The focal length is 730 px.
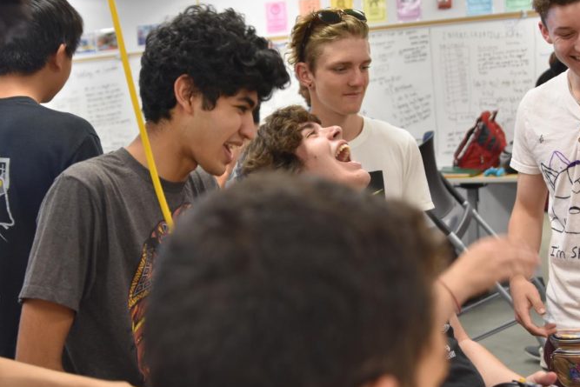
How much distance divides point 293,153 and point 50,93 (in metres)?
0.74

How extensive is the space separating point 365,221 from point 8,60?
1.64 metres

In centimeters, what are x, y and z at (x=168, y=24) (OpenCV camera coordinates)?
(-25, -35, 149)

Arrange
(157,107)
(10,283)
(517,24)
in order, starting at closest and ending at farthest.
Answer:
(157,107) → (10,283) → (517,24)

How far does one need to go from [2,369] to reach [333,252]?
0.80 metres

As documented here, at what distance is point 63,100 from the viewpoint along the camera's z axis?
7702 mm

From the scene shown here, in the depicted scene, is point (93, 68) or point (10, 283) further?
point (93, 68)

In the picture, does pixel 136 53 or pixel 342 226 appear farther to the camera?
pixel 136 53

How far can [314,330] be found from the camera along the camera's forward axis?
49cm

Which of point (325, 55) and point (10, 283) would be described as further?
point (325, 55)

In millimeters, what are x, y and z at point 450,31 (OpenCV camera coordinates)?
(1291, -1305, 5850)

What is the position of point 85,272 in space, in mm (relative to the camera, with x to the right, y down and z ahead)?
(-372, 144, 1328)

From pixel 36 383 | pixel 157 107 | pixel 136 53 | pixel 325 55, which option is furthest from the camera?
pixel 136 53

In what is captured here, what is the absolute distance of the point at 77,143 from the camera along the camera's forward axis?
1.85 metres

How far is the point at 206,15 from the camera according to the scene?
1480 mm

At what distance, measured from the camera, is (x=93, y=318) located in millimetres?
1392

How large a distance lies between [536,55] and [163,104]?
4671 millimetres

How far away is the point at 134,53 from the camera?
7201 millimetres

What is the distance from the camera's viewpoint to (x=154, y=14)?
7.11 m

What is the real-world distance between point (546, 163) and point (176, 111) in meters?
1.10

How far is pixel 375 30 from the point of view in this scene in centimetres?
614

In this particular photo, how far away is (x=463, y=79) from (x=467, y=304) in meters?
2.03

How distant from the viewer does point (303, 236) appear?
1.64 feet
